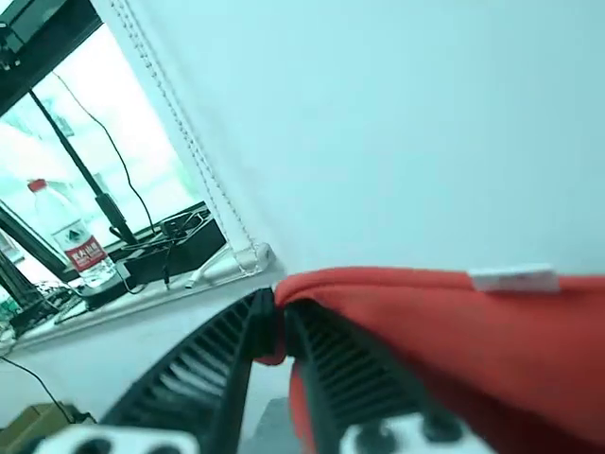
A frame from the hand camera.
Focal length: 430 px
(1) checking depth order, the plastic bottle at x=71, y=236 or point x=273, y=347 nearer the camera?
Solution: point x=273, y=347
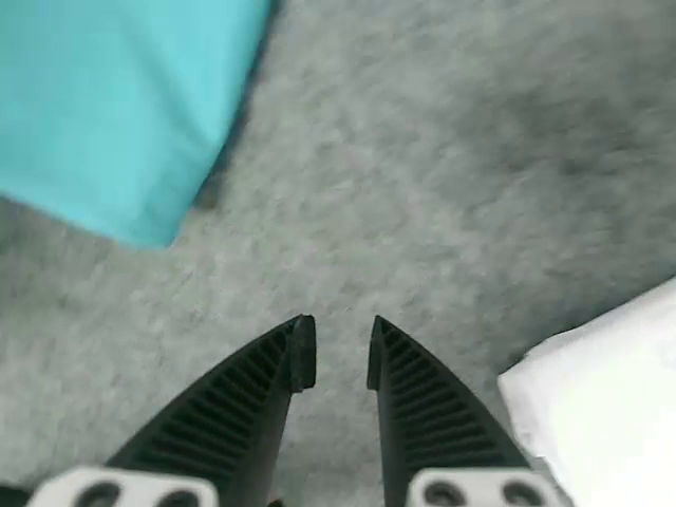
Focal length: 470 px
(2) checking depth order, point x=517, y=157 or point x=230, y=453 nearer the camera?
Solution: point x=230, y=453
